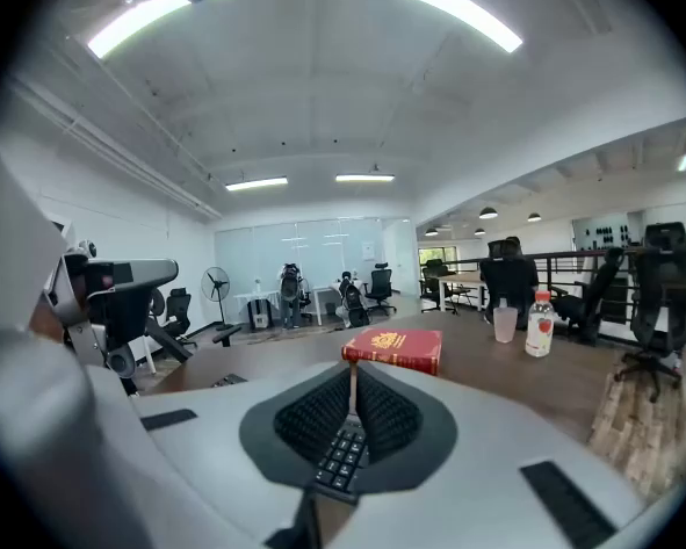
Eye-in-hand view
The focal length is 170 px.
For pixel (471, 139) versus pixel (232, 290), closer to the camera is pixel (471, 139).
From the viewpoint of this photo, pixel (308, 265) is 4.4 meters away.
Going straight from pixel (474, 143) to pixel (334, 341) covers 3.8 meters.
Going straight from pixel (232, 290) to pixel (290, 173) covers 3.3 meters.
Along the camera's viewing axis, pixel (253, 165) is 3.5 meters out.
Comparing pixel (474, 143) with pixel (290, 173), the object at greater depth is pixel (290, 173).
